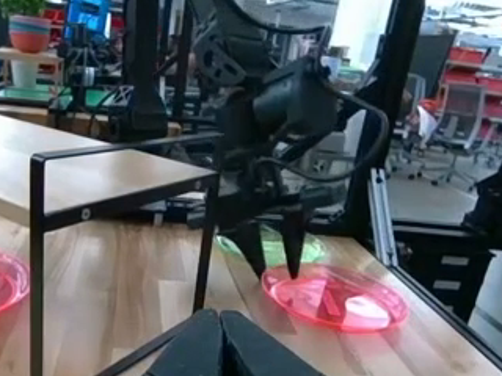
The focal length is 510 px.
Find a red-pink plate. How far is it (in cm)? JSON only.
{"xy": [333, 296], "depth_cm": 58.0}
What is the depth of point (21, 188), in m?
0.321
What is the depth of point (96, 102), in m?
1.858
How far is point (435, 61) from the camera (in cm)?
444.4
